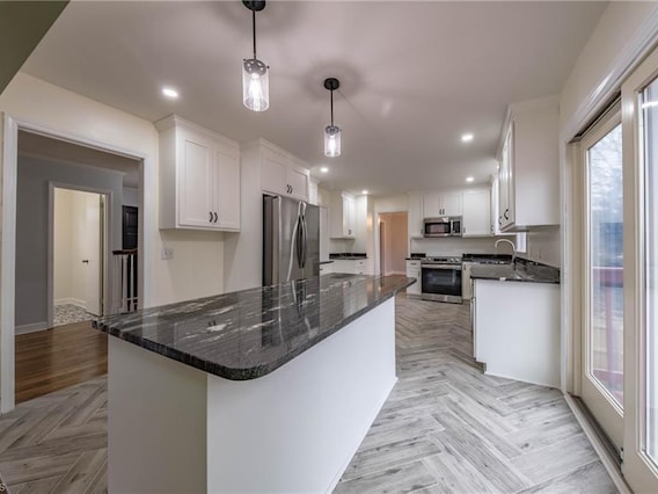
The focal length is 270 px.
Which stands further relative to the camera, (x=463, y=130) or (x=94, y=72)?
(x=463, y=130)

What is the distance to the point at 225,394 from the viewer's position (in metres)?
0.78

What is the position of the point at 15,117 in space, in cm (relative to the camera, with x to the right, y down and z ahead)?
(-221, -91, 191)

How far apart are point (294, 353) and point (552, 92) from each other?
9.16 feet

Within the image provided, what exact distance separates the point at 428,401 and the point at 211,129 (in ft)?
10.5

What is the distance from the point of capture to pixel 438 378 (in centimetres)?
234

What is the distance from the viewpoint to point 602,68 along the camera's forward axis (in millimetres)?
1496

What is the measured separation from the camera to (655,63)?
112 centimetres

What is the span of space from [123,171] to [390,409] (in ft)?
17.1

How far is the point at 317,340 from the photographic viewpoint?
2.89 feet

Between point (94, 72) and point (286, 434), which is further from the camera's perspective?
point (94, 72)

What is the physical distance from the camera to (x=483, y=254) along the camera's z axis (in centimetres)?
576

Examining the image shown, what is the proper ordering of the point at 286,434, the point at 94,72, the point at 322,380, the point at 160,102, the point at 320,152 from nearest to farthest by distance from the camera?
the point at 286,434, the point at 322,380, the point at 94,72, the point at 160,102, the point at 320,152

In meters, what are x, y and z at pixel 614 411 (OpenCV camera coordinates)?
(1.59, 0.92, 1.55)

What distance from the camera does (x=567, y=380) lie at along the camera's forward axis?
2067mm

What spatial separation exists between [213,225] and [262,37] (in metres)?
1.90

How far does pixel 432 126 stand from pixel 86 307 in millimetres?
6373

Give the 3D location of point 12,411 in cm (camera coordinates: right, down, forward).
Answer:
(-223, 115, 191)

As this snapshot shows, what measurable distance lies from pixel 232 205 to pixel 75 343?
2557mm

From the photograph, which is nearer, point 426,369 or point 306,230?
point 426,369

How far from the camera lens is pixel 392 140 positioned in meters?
3.22

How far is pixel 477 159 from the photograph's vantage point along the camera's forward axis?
12.8 feet

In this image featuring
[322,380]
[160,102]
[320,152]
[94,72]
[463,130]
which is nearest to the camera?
[322,380]
